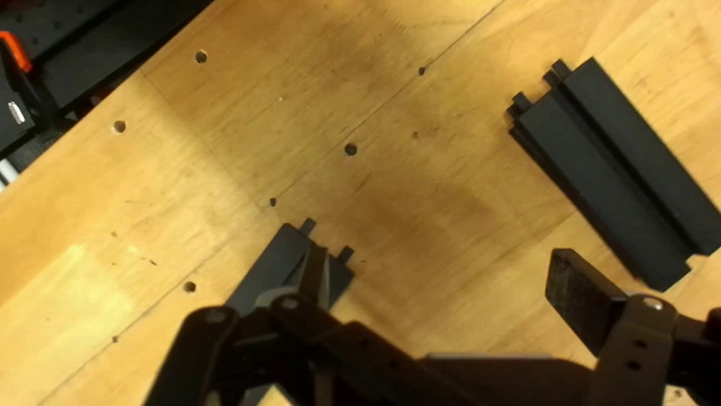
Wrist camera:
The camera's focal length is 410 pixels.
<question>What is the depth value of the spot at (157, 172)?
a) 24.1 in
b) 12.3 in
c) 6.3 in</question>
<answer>b</answer>
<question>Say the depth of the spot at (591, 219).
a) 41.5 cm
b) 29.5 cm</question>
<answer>b</answer>
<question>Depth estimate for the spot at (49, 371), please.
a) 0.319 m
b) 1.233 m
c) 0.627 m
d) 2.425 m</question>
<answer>a</answer>
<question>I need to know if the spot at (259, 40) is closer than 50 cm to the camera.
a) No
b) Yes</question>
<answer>b</answer>
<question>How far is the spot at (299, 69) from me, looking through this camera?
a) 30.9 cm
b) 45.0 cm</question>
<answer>a</answer>
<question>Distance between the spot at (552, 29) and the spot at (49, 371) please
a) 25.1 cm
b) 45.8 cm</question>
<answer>b</answer>
